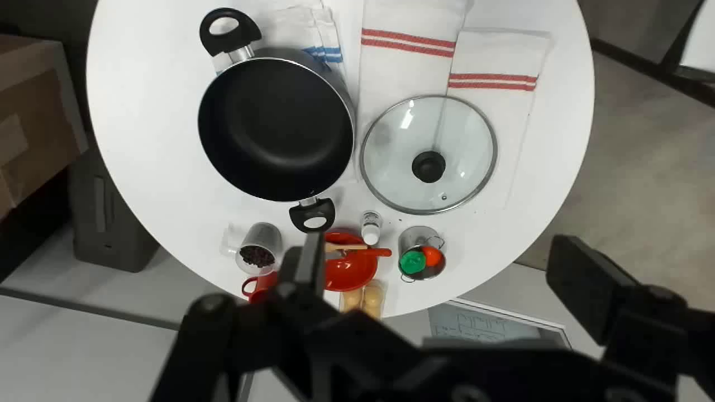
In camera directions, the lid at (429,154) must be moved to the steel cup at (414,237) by 1.1 cm to the left, 15.8 cm down and 11.9 cm forward.
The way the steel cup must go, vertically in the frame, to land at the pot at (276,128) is up.
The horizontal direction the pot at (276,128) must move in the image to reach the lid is right.
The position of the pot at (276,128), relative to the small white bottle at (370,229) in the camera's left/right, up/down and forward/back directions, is 17.1 cm to the left, 18.6 cm up and 6.7 cm back.
